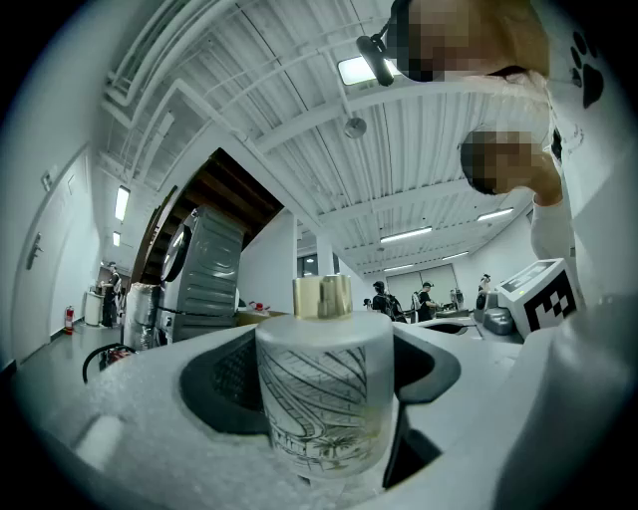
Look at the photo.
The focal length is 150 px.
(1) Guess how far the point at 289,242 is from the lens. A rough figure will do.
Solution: 213 centimeters
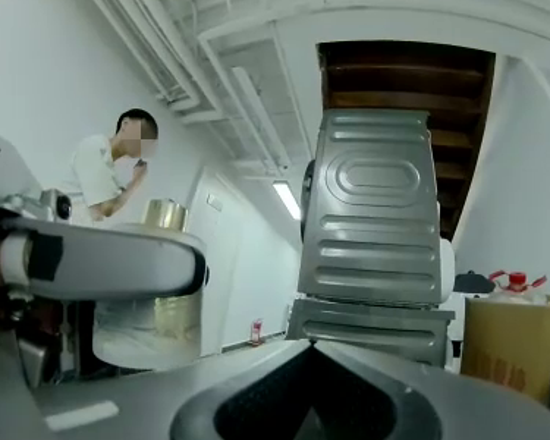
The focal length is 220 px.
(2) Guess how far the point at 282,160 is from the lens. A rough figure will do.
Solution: 253 centimeters
